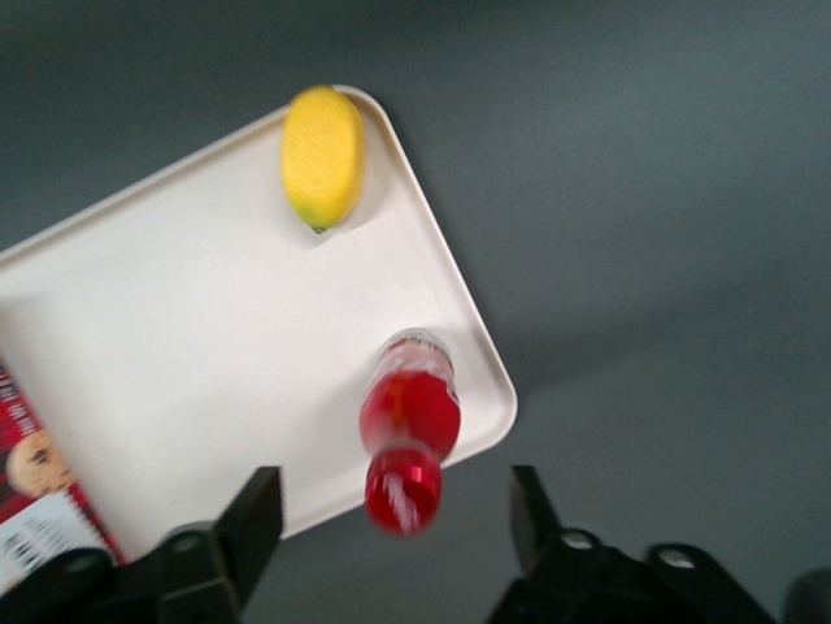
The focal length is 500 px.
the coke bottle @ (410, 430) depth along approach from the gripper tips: 2.3 inches.
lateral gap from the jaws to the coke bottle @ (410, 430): Right 0.2 inches.
